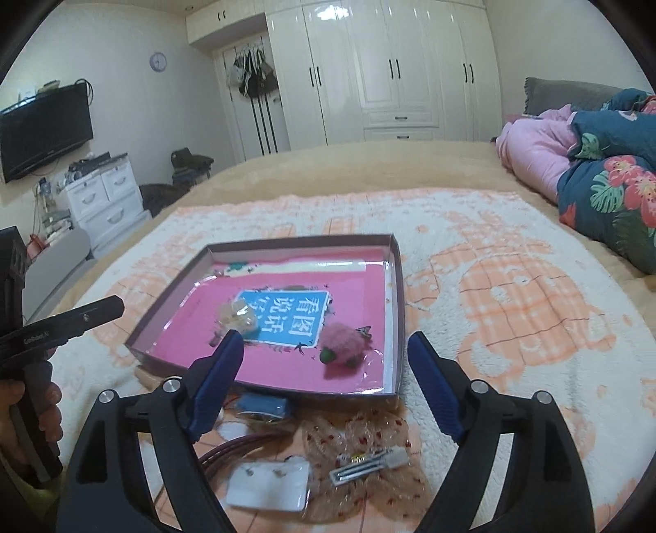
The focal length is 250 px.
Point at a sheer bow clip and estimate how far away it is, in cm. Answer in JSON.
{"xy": [361, 458], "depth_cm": 11.9}
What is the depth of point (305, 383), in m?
0.210
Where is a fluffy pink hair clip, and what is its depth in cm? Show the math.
Pixel: (342, 348)
Edge pixels: (342, 365), (348, 325)
Span in pixels = √((348 − 342)² + (365 − 325)²) = 40 px
Physical span ≈ 3.5 cm
Depth = focal length × physical span / span in pixels = 250 × 3.5 / 40 = 21.9 cm
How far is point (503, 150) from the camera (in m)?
0.696
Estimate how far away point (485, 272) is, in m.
0.283
